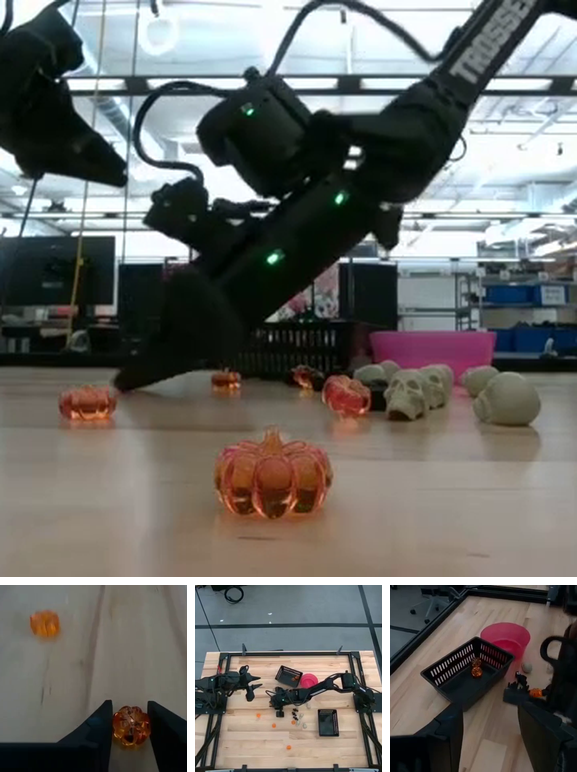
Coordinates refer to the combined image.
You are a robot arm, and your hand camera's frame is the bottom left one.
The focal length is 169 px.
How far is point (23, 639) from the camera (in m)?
0.123
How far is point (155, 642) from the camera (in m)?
0.133
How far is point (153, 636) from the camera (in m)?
0.137
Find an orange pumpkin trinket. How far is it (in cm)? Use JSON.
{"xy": [131, 726], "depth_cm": 9.6}
